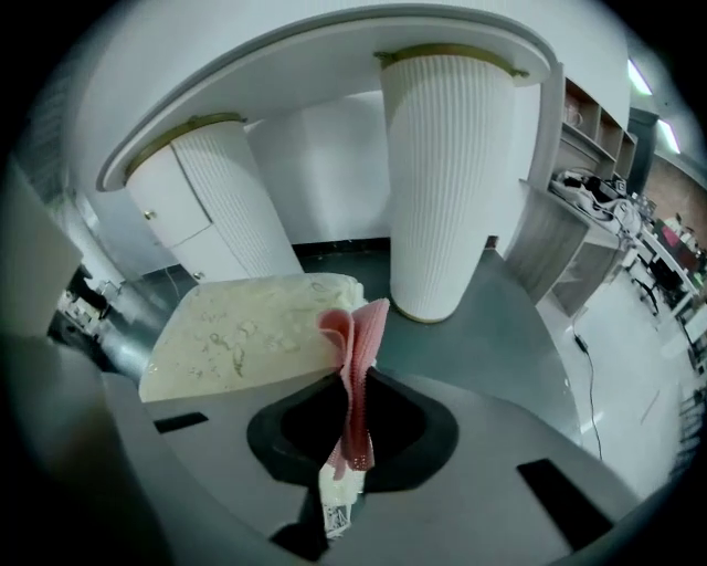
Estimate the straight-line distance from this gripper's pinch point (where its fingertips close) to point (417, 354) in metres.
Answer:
0.500

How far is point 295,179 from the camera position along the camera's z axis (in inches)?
25.98

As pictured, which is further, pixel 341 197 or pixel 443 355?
pixel 341 197

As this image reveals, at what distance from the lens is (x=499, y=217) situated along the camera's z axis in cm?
67.8

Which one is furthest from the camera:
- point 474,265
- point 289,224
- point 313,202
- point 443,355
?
point 289,224

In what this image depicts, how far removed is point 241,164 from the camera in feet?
1.109

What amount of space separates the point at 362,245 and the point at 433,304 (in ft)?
1.771

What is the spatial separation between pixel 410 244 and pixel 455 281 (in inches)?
6.61

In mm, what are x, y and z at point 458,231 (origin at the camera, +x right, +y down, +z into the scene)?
(224, -114, 323)

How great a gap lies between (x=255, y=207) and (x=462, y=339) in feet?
2.663

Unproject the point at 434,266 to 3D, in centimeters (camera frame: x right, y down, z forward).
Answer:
(20.4, -4.4, 41.2)

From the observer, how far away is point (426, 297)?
1.634 feet

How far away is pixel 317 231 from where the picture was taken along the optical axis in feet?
2.840

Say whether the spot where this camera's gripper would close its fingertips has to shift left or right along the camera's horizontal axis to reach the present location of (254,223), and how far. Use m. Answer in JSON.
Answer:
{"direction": "left", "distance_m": 0.300}

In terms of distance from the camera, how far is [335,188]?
69.2cm

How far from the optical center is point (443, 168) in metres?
0.244

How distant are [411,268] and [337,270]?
488mm

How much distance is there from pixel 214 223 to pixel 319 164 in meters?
0.498

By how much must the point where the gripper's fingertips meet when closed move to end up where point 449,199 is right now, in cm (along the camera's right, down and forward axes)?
(18.8, -21.9, 17.6)

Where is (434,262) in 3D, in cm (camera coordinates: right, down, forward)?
(20.0, -5.4, 40.3)

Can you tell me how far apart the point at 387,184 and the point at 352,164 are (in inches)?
6.76

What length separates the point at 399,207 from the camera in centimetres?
38.6

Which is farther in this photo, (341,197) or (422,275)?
(341,197)

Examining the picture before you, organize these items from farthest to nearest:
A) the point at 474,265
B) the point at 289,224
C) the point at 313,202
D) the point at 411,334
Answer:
1. the point at 289,224
2. the point at 313,202
3. the point at 411,334
4. the point at 474,265

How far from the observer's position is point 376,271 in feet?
2.730

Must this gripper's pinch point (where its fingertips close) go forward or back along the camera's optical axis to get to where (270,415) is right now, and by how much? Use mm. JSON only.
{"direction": "back", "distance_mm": 51}
